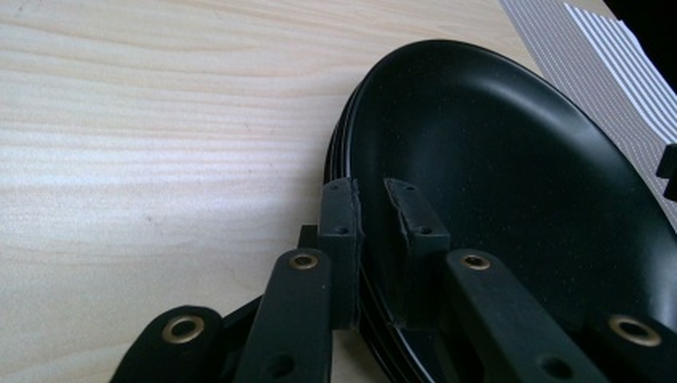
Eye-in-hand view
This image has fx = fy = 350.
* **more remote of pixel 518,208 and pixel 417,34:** Pixel 417,34.
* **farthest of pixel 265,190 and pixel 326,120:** Pixel 326,120.
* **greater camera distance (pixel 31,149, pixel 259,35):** Pixel 259,35.
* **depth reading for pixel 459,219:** 19 cm.
